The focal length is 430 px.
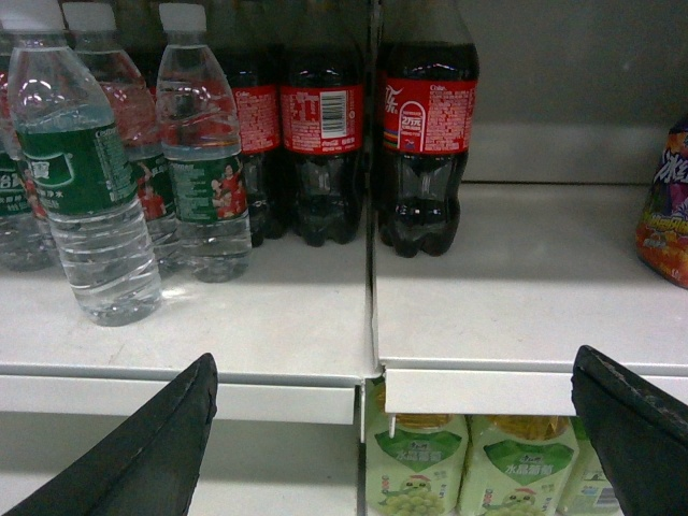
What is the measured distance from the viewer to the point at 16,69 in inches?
10.19

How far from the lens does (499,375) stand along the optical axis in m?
0.290

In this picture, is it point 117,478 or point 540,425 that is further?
point 540,425

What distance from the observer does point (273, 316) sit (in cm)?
35.4

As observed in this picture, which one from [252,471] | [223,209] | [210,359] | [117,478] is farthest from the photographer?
[252,471]

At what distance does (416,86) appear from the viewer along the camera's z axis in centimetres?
34.7

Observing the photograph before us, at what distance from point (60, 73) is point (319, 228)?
0.245 meters

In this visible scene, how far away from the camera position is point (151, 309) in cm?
35.0

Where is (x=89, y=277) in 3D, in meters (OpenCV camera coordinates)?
(-0.193, 0.008, 0.315)

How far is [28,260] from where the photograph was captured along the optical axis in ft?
1.308

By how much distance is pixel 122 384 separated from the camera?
0.973ft

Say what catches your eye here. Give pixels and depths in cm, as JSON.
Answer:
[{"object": "colas", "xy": [426, 139], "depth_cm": 36.2}]

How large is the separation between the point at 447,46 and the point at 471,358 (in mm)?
251

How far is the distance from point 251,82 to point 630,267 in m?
0.392

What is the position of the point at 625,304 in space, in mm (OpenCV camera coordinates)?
(228, 32, 355)

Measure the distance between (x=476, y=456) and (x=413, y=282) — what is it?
18.4 cm

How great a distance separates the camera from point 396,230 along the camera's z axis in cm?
41.5

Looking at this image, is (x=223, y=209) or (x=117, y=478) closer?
(x=117, y=478)
